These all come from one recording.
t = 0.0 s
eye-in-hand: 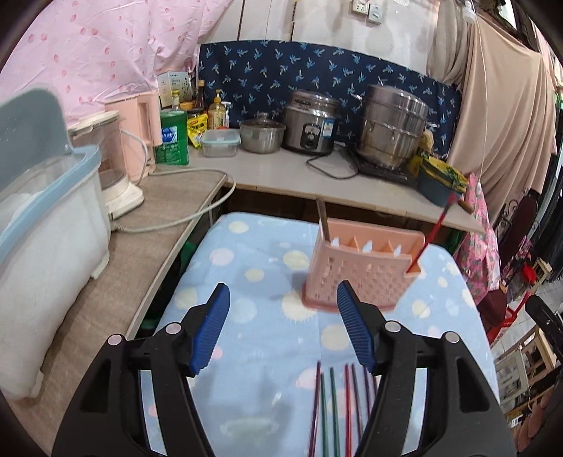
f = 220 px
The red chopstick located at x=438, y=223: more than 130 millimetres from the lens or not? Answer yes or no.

Yes.

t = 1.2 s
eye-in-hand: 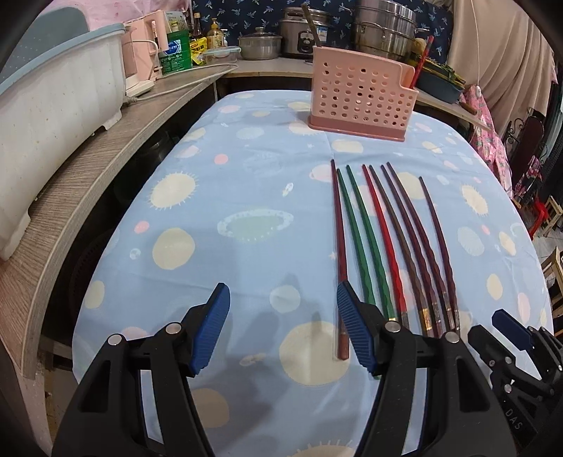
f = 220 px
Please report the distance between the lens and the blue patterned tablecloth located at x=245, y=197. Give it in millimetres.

238

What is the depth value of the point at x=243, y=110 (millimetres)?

393

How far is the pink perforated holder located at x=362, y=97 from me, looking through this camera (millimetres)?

283

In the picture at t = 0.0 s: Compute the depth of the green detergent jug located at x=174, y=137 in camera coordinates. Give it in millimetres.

562

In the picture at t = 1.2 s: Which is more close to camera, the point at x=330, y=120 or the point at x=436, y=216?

point at x=436, y=216

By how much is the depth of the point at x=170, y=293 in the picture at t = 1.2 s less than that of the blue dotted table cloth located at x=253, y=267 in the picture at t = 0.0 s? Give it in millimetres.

247

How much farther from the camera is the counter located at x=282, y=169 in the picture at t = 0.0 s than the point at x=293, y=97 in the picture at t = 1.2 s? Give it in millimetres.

264

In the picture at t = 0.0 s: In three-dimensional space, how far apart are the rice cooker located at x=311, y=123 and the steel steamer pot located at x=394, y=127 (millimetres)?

317

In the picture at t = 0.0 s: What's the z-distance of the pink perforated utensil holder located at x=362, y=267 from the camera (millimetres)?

283

